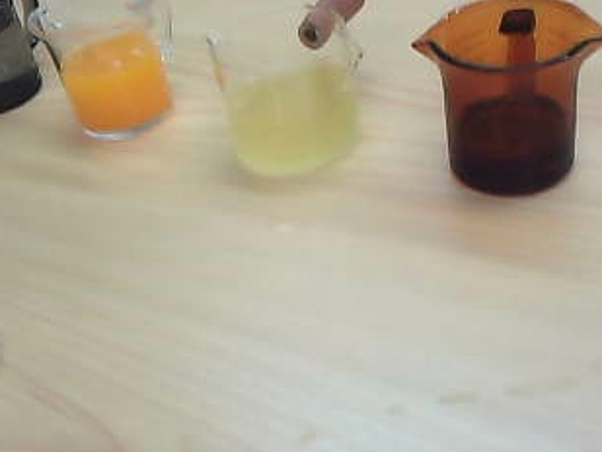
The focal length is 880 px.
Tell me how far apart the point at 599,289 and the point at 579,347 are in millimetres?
28

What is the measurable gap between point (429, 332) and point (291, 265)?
0.064m

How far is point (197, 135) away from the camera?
0.427 meters

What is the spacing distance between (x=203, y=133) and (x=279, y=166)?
0.190 ft

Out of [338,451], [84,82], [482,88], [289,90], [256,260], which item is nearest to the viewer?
[338,451]

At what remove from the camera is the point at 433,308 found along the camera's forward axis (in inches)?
12.37

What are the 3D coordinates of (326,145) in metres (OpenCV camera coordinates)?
(0.011, -0.035, 0.386)

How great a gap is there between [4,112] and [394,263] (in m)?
0.253

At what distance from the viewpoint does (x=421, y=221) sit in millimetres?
352

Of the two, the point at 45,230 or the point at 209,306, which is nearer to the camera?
the point at 209,306

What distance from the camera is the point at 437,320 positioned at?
1.017ft

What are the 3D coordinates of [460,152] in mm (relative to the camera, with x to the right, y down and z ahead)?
(64, -29, 354)

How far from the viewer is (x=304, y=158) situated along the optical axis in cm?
38.5

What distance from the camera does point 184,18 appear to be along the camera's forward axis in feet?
1.737

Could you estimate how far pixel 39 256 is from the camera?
37.5cm

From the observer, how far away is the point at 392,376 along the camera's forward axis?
0.965 ft

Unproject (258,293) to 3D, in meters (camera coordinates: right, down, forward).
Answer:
(-0.016, 0.025, 0.335)

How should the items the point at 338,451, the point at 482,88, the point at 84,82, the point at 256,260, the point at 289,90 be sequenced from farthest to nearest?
the point at 84,82, the point at 289,90, the point at 256,260, the point at 482,88, the point at 338,451

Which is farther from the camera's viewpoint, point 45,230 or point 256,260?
point 45,230

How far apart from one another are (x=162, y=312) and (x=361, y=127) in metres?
0.134

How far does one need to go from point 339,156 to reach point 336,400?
134 millimetres

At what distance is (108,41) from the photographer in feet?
1.366

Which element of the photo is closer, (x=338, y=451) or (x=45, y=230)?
(x=338, y=451)
